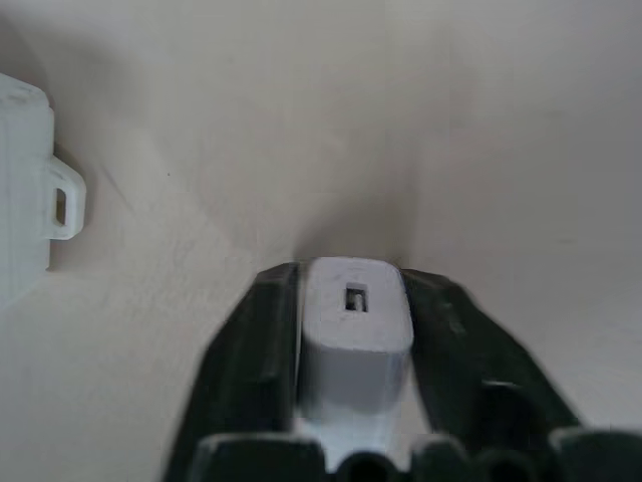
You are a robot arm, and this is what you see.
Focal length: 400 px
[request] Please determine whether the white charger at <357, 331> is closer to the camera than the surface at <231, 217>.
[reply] yes
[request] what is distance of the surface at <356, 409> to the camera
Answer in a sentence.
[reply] It's roughly 3.2 in from the lens.
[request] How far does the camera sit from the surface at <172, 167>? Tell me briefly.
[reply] Maybe 3.9 in.
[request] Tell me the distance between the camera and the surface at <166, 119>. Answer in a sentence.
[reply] It's about 3.7 in away.
